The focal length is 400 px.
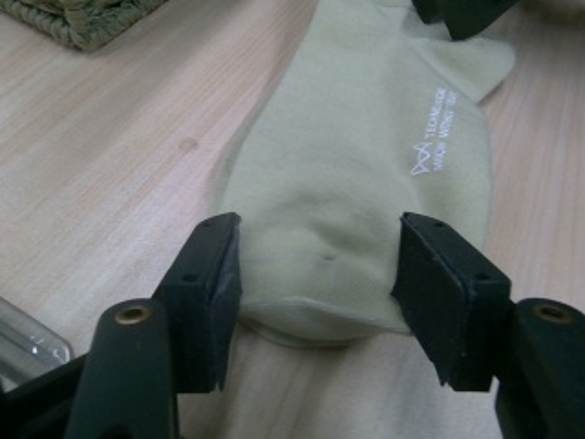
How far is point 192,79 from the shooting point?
0.480 feet

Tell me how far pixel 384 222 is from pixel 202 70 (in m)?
0.094

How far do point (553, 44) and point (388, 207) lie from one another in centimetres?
18.5

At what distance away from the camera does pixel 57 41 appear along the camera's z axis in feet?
0.462

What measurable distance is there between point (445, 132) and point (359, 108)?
0.030 m

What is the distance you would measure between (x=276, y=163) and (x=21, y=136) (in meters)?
0.080

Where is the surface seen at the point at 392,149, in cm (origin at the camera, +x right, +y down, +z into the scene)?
(3.2, -2.2, 12.7)

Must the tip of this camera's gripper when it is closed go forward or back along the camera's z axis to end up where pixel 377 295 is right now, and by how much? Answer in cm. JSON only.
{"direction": "back", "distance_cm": 1.8}

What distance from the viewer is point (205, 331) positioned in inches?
2.65

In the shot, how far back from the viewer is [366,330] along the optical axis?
0.091m

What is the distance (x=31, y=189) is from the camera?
112 mm

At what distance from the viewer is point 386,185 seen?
0.113 metres

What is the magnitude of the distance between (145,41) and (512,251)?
0.513 ft

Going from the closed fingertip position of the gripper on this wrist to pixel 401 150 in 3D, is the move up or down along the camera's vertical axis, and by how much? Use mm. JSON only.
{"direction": "up", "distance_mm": 29}

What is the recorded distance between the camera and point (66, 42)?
137 mm

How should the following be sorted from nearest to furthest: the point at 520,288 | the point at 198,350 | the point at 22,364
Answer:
the point at 198,350 < the point at 22,364 < the point at 520,288

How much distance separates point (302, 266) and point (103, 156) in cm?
7.4

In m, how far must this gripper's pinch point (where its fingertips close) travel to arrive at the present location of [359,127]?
0.046

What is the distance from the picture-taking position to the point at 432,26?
0.596 ft

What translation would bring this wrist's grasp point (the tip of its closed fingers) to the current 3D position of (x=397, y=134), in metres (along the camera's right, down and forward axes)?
(0.028, -0.036, 0.018)

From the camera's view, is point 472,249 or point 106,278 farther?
point 106,278

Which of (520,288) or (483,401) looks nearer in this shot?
(483,401)

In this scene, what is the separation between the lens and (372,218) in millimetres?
102

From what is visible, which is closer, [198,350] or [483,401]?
[198,350]

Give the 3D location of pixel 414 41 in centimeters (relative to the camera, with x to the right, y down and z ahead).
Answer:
(5.3, -7.8, 17.5)

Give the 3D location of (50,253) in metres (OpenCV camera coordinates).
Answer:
(-0.065, 0.009, 0.104)

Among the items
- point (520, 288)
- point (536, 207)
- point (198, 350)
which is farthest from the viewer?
point (536, 207)
